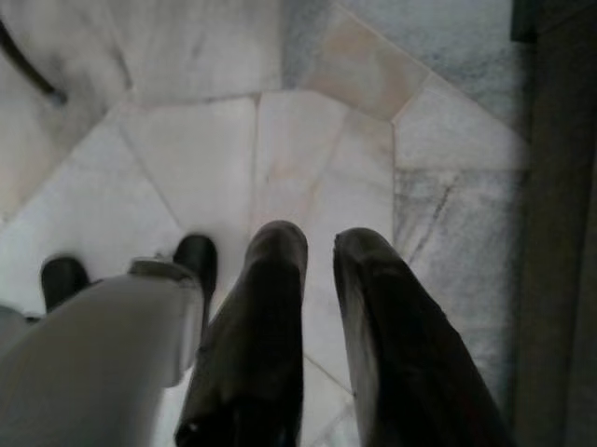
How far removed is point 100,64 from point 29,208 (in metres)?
0.258

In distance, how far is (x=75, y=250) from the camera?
1.989 feet

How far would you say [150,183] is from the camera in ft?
1.977

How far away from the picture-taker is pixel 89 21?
1.884 feet

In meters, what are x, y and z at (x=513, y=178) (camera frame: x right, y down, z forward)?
(0.384, -0.067, 0.640)

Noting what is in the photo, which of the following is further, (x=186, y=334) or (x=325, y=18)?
(x=325, y=18)

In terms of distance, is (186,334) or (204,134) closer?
(186,334)

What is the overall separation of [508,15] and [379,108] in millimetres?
258

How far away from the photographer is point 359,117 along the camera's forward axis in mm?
626

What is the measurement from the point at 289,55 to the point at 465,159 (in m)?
0.346

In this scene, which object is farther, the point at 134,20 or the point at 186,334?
the point at 134,20

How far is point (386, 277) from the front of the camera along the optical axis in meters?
0.069

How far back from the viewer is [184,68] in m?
0.589

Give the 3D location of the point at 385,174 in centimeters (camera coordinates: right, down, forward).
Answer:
(15.8, -7.3, 63.9)

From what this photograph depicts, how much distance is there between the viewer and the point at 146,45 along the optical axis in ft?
1.913

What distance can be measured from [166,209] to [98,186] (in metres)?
0.114

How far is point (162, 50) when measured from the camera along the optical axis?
0.585 metres

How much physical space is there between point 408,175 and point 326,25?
280 mm

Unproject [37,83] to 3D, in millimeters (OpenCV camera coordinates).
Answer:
(-399, -208, 578)

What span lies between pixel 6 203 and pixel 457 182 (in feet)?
2.461

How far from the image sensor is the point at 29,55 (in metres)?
0.572
